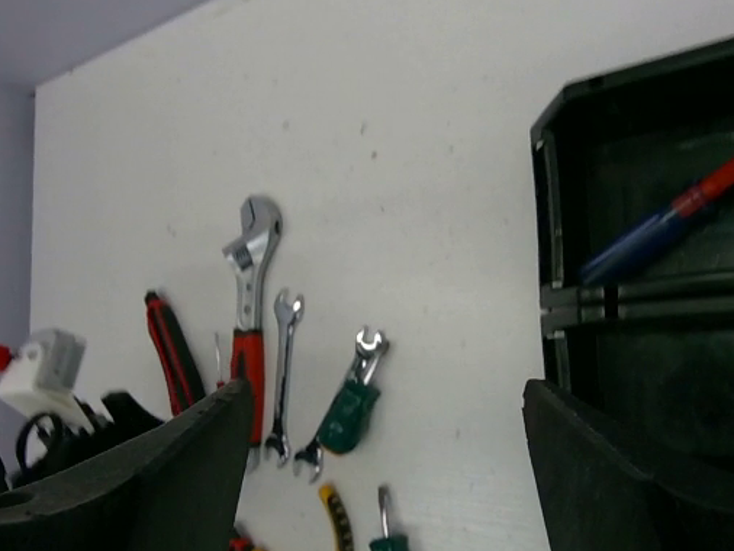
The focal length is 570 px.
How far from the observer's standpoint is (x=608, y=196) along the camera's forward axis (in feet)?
1.18

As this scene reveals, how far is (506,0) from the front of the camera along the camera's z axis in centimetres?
41.7

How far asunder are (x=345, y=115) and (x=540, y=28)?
0.17 meters

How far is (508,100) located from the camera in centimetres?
40.9

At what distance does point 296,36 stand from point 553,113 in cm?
29.9

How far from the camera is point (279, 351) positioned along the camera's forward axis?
1.674ft

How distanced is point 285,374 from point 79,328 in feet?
1.13

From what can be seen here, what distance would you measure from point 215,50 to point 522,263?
403 mm

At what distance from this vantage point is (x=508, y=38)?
41.4 cm

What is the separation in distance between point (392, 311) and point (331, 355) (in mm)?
71

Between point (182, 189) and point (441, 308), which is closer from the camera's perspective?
point (441, 308)

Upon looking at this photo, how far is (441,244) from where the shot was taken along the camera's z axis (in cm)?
43.0

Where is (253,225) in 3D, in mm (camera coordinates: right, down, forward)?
(-103, -45, 527)

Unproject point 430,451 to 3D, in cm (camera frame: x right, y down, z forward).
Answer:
(4.7, 13.2, 41.9)

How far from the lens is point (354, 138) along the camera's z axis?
0.49 m

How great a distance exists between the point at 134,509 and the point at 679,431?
0.33m

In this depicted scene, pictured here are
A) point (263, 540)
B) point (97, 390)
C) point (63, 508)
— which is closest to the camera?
point (63, 508)

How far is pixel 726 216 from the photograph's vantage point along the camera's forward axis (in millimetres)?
320

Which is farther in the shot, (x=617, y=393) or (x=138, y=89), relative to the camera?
(x=138, y=89)

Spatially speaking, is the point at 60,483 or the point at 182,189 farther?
the point at 182,189

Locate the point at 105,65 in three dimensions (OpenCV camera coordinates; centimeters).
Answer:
(-31.9, -25.5, 72.0)

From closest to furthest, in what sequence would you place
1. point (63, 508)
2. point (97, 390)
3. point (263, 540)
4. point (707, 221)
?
point (63, 508), point (707, 221), point (263, 540), point (97, 390)

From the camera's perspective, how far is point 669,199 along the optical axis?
1.108ft
